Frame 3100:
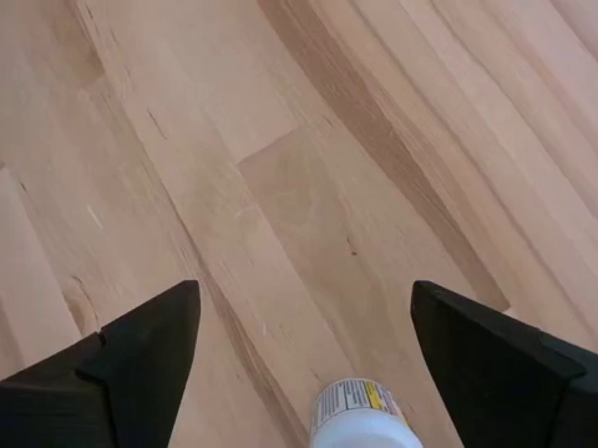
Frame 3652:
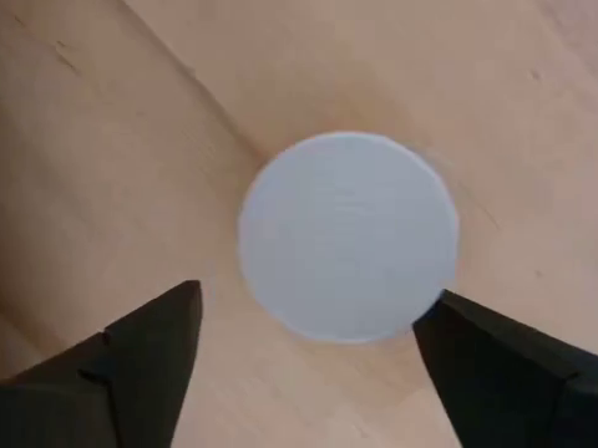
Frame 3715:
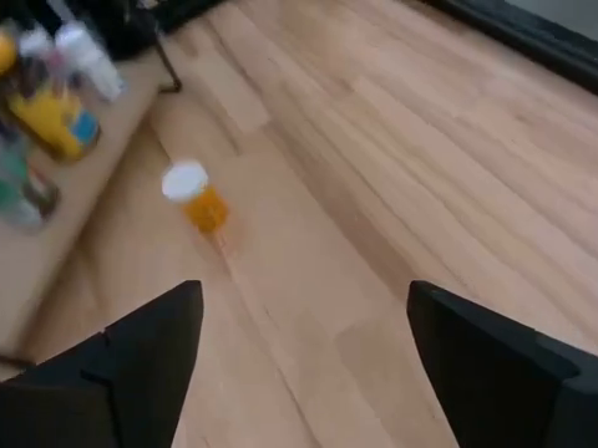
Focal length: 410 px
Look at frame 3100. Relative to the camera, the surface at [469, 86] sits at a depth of 25 cm.
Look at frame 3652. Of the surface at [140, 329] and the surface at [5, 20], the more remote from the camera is the surface at [5, 20].
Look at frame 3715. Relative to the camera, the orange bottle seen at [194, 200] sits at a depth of 37 cm.
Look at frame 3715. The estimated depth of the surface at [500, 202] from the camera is 37 cm.
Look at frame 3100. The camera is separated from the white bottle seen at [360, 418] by 17 cm.
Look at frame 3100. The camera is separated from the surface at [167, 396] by 8 cm.
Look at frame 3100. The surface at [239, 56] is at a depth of 26 cm.
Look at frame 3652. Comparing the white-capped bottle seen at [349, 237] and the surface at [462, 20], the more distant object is the surface at [462, 20].
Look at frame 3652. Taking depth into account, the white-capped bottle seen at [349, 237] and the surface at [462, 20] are 9 cm apart.
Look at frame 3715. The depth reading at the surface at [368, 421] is 30 cm.
